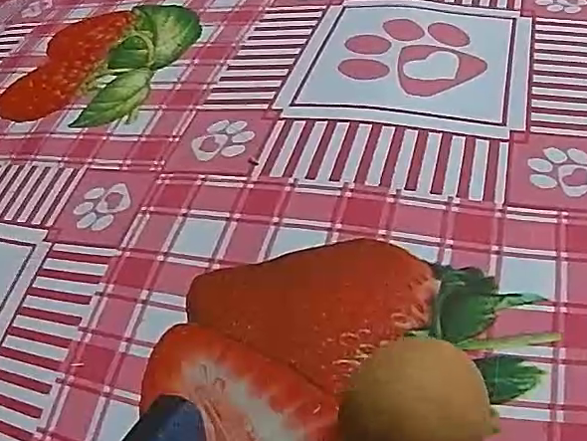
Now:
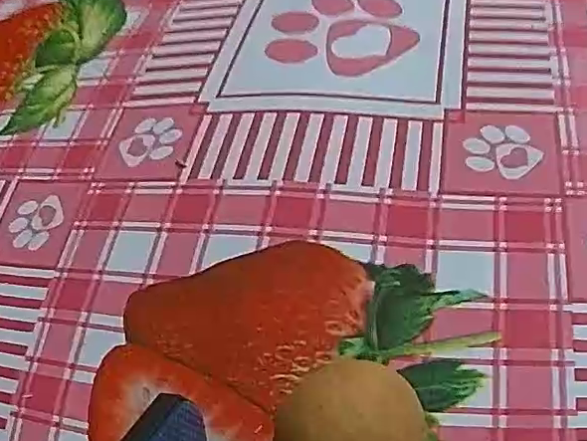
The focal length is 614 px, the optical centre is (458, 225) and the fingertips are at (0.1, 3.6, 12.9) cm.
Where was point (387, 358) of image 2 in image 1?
[451, 350]
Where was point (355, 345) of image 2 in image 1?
[419, 337]
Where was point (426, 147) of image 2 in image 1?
[492, 163]
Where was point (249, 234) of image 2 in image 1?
[318, 229]
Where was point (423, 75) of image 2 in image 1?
[490, 98]
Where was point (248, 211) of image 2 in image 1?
[318, 209]
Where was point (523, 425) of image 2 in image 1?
[579, 421]
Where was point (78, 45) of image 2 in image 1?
[152, 51]
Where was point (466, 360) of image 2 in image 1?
[526, 357]
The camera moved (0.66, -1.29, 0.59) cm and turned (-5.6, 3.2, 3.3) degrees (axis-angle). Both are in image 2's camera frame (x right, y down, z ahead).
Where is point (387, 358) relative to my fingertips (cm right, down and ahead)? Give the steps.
Match in image 1: (451, 350)
Lens distortion: small
With the camera's turn undone = (451, 350) rotated by (5.6, -3.2, -3.3) degrees = (422, 290)
Parallax in y = 290 - 358 = -68 px
Pixels from centre = 290 - 225 = 65 px
Depth = (focal length * move down - pixels from centre * move ahead) / parallax = (614 * (-1.29) - 65 * 0.59) / (-68) = (-792.06 - 38.35) / (-68) = -830.41 / (-68) = 12.2 cm
Right of the camera = (x - centre x) * depth / focal length = (387 - 458) * 12.2 / 614 = -1.4 cm
Down from the camera = (y - centre y) * depth / focal length = (358 - 225) * 12.2 / 614 = 2.6 cm
Offset = (right, down, depth) - fingertips = (-1.4, 2.6, 12.2) - (0.1, 3.6, 12.9) = (-1.5, -1.0, -0.7) cm
If I closed now, would that point be between the fingertips? maybe
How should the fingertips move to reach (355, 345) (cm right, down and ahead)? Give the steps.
Match in image 1: (419, 337)
Lens distortion: small
With the camera's turn undone = (419, 337) rotated by (5.6, -3.2, -3.3) degrees = (390, 279)
Parallax in y = 279 - 345 = -66 px
Pixels from centre = 279 - 225 = 54 px
Depth = (focal length * move down - pixels from centre * move ahead) / parallax = (614 * (-1.29) - 54 * 0.59) / (-66) = (-792.06 - 31.86) / (-66) = -823.92 / (-66) = 12.5 cm
Right of the camera = (x - centre x) * depth / focal length = (355 - 458) * 12.5 / 614 = -2.1 cm
Down from the camera = (y - centre y) * depth / focal length = (345 - 225) * 12.5 / 614 = 2.4 cm
Offset = (right, down, depth) - fingertips = (-2.1, 2.4, 12.5) - (0.1, 3.6, 12.9) = (-2.2, -1.2, -0.4) cm
If I closed now, would that point be between the fingertips? maybe
